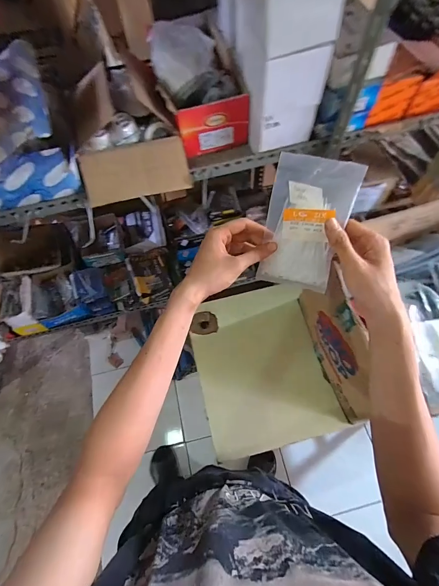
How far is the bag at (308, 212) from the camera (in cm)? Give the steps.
Edges: (323, 157), (295, 284)
Real size ≈ 16.1 cm
Size in pixels = √((323 - 295)² + (284 - 157)²) = 130 px
Focal length ≈ 300 px
Distance from the camera = focal length · real size / size in pixels = 300 · 16.1 / 130 = 37.2 cm
